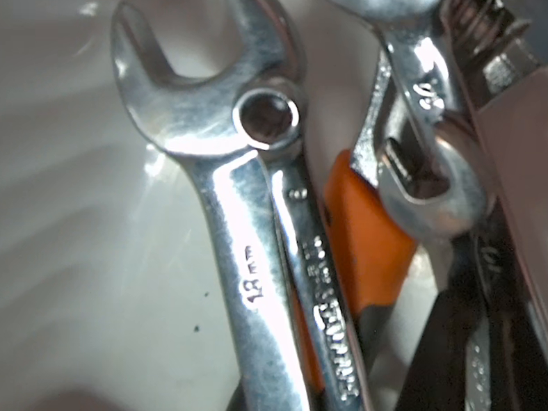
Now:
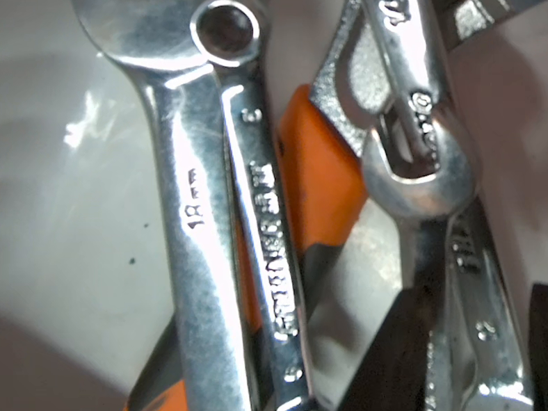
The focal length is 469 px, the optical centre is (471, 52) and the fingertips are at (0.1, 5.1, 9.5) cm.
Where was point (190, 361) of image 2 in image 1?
out of view
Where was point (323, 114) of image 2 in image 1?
[364, 179]
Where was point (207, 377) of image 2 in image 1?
out of view
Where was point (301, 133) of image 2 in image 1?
[346, 201]
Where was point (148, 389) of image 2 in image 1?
out of view
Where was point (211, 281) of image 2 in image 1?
[274, 351]
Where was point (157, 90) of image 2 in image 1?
[208, 177]
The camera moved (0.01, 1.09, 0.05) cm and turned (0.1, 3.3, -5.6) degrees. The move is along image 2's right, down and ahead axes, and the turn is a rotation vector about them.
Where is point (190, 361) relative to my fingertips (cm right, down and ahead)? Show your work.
Match in image 1: out of view, so can't triangulate
Depth by eye ≈ 9.8 cm
Right of the camera ≈ -5.9 cm
Down from the camera ≈ 6.0 cm
Offset = (right, down, depth) - fingertips = (-5.9, 6.0, 9.8) - (0.1, 5.1, 9.5) = (-6.0, 0.9, 0.3) cm
Would the fingertips close on that exact spot? no
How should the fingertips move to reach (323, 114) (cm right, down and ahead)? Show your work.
Match in image 1: (364, 179)
Lens distortion: small
Without the rotation = (364, 179) rotated by (-0.1, -3.3, 5.6) degrees = (323, 169)
Parallax in y = 169 - 114 = 55 px
Pixels from centre = 169 - 52 = 117 px
Depth = (focal length * move down - pixels from centre * move ahead) / parallax = (469 * 1.09 - 117 * 0.05) / 55 = (511.21 - 5.85) / 55 = 505.36 / 55 = 9.2 cm
Right of the camera = (x - centre x) * depth / focal length = (323 - 471) * 9.2 / 469 = -2.9 cm
Down from the camera = (y - centre y) * depth / focal length = (114 - 52) * 9.2 / 469 = 1.2 cm
Offset = (right, down, depth) - fingertips = (-2.9, 1.2, 9.2) - (0.1, 5.1, 9.5) = (-3.0, -3.9, -0.3) cm
Would the fingertips close on that exact spot? no
